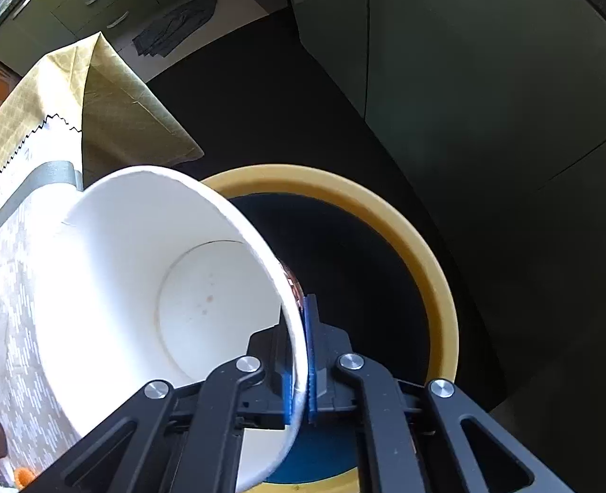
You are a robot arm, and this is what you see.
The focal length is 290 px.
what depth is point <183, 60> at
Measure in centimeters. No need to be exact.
Approx. 103 centimeters

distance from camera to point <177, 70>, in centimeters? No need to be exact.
Approx. 103 centimeters

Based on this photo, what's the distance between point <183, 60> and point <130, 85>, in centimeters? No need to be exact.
Approx. 105 centimeters

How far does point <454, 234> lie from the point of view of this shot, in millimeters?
Approx. 627 millimeters

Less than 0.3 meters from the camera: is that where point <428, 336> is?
Yes

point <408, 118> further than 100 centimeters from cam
No

